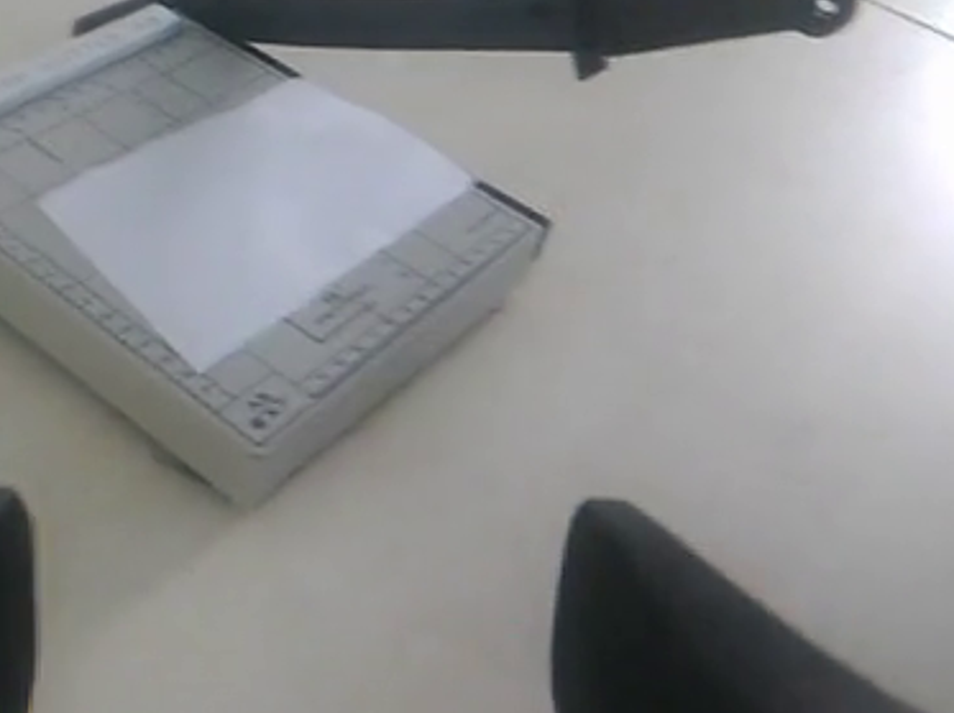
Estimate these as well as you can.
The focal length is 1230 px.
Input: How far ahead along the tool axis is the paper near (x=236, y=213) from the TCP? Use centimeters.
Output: Something like 37.8 cm.
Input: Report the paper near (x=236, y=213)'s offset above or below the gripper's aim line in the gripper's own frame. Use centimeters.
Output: Move the gripper 7.3 cm down.
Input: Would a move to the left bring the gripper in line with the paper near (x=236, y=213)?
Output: yes
